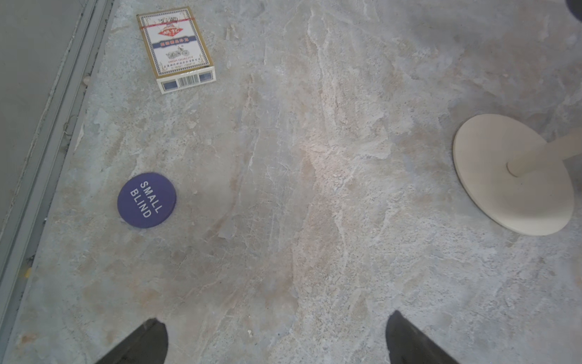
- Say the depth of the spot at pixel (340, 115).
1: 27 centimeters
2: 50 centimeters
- 1
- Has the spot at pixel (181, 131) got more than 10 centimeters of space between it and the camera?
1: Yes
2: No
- 1
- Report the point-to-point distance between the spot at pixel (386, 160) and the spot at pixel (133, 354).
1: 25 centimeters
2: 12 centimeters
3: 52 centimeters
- 1
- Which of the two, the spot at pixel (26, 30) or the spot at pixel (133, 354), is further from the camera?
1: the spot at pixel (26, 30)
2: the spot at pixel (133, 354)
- 1
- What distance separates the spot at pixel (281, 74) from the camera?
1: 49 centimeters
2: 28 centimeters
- 2
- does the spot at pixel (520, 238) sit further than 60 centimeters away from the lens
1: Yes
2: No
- 2
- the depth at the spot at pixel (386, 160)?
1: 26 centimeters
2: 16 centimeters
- 1
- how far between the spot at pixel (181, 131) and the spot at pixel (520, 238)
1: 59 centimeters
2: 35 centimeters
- 2
